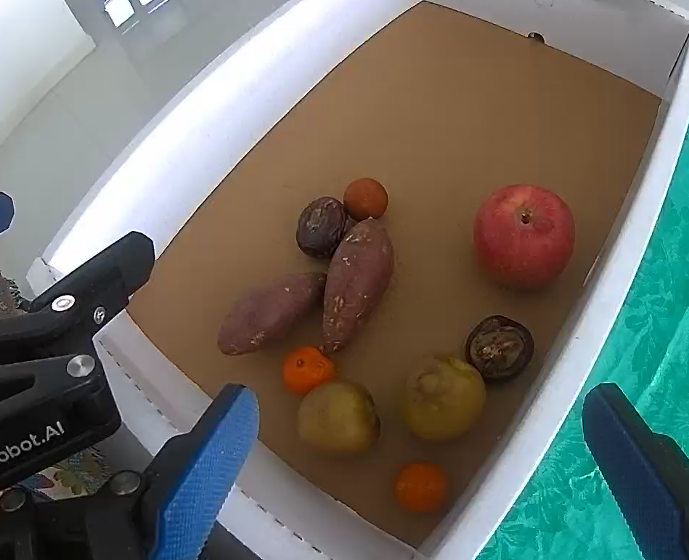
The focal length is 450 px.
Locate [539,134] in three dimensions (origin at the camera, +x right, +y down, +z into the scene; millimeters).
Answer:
(159, -122, 332)

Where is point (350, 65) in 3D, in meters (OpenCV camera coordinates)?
(0.000, -0.208, 0.401)

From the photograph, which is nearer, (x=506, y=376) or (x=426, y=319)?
(x=506, y=376)

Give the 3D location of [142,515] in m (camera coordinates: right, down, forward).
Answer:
(-0.040, 0.044, 0.071)

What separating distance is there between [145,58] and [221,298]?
1546 millimetres

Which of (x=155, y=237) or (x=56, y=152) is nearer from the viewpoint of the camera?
(x=155, y=237)

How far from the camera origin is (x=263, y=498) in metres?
0.187

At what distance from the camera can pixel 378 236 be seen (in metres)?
0.288

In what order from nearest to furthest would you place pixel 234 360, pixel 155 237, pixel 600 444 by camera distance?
pixel 600 444
pixel 234 360
pixel 155 237

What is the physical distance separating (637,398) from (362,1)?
0.409m

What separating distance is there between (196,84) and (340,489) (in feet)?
0.955

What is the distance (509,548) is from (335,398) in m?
0.145

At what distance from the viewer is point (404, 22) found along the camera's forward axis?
0.415m

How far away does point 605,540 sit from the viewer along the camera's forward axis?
215mm

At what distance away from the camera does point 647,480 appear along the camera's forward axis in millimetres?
67

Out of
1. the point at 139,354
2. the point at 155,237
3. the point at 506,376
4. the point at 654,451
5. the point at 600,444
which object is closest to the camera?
the point at 654,451

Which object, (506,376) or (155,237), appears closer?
(506,376)

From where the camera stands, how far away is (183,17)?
59.26 inches

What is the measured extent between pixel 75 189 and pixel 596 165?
1.422m

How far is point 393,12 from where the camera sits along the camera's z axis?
0.411 meters

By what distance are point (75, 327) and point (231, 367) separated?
0.212 metres

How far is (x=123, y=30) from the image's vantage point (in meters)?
1.586

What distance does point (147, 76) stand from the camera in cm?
137.6
